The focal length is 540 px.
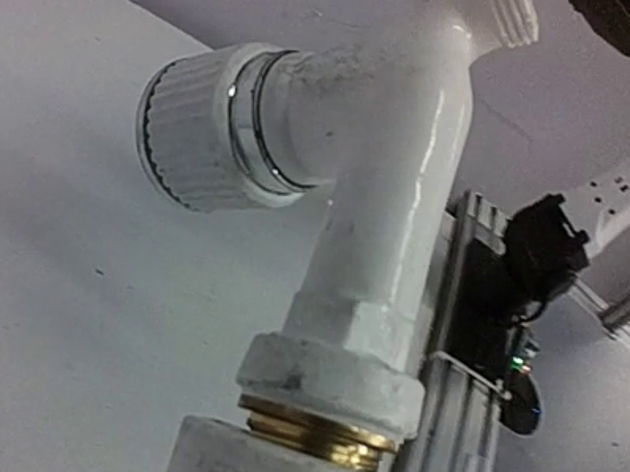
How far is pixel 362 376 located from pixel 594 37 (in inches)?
25.14

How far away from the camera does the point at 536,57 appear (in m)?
0.594

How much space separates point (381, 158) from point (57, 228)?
0.385 meters

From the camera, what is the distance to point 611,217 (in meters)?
0.471

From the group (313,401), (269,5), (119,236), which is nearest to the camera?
(313,401)

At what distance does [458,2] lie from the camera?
0.295ft

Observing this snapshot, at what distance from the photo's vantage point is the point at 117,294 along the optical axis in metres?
0.391

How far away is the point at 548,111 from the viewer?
2.056 ft

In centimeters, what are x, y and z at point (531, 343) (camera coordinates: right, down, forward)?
(25.1, 11.9, 57.9)

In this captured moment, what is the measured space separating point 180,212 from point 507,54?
0.429 meters

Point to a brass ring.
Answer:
[318,433]

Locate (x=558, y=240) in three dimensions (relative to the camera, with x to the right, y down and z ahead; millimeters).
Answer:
(237, 1, 490)

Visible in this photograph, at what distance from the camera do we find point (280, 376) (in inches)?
2.66

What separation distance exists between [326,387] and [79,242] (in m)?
0.386

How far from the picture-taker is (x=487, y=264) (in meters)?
0.590

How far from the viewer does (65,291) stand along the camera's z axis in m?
0.369

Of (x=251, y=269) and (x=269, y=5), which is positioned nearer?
(x=251, y=269)

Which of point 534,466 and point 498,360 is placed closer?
point 534,466
